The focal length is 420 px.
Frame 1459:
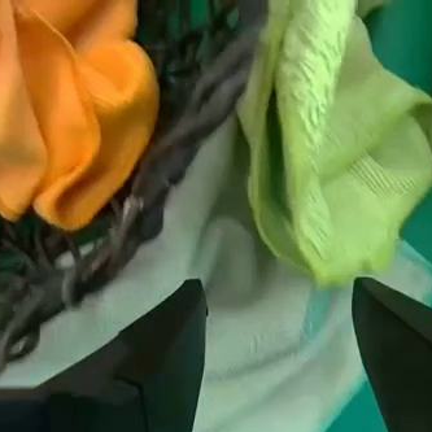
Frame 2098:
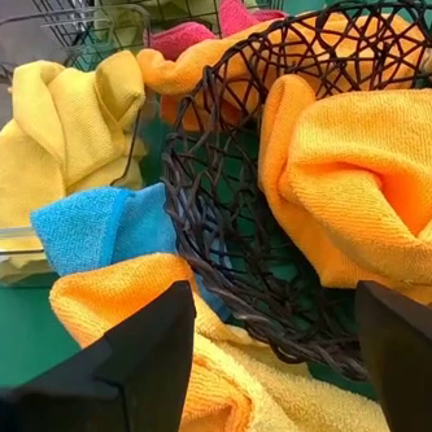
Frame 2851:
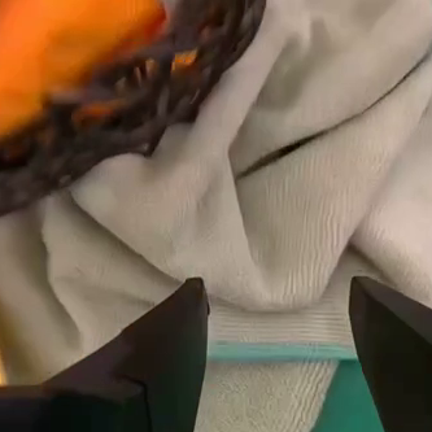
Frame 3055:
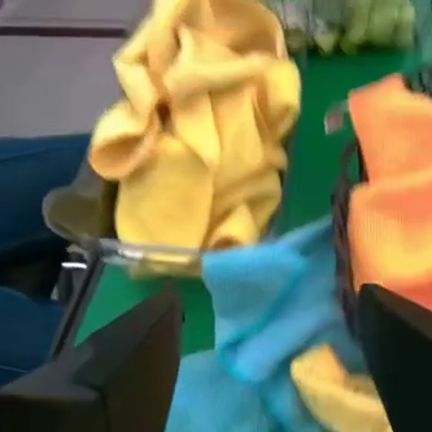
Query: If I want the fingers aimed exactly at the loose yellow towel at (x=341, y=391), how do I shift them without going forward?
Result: Right 5.0 centimetres, then down 11.5 centimetres.
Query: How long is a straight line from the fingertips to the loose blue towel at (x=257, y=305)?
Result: About 14.3 centimetres.
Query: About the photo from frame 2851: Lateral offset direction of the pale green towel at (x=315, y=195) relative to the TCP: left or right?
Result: Right.
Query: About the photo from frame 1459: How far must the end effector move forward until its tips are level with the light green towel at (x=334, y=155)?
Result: About 7.4 centimetres.
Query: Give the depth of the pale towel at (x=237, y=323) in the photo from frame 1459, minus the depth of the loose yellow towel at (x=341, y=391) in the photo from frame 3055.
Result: -8.1 centimetres.
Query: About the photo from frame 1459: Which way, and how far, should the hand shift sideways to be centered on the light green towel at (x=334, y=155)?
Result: Right 2.9 centimetres.
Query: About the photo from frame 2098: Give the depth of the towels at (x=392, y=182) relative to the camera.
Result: About 24.9 centimetres.
